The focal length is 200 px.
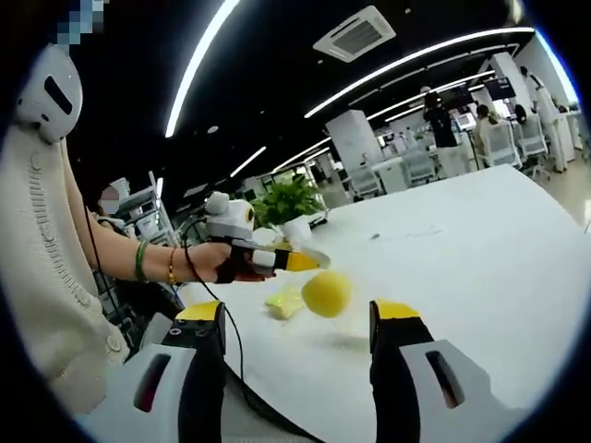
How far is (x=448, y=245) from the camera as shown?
1.251 feet

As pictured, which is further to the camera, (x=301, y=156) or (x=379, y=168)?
(x=301, y=156)

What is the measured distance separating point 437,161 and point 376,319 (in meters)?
3.414

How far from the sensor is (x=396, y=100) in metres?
4.781

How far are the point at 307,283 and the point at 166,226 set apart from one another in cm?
238.9

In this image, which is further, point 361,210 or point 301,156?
point 301,156

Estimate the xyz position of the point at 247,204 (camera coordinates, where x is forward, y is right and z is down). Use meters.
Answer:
(0.317, -0.081, -0.023)

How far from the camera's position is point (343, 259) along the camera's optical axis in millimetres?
615

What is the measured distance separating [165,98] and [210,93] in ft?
2.247

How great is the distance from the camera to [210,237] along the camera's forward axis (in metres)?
0.299

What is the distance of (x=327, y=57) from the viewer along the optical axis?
225.6 centimetres

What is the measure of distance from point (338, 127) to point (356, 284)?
5740 millimetres

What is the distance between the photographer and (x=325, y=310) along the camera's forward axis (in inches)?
10.58

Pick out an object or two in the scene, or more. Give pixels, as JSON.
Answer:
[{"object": "table", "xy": [480, 249]}]

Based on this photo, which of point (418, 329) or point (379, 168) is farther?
point (379, 168)

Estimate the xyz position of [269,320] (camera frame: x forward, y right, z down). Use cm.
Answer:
(45.2, -7.2, 26.5)

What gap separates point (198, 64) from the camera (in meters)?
1.303

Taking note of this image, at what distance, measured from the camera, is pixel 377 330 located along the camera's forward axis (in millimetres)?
77
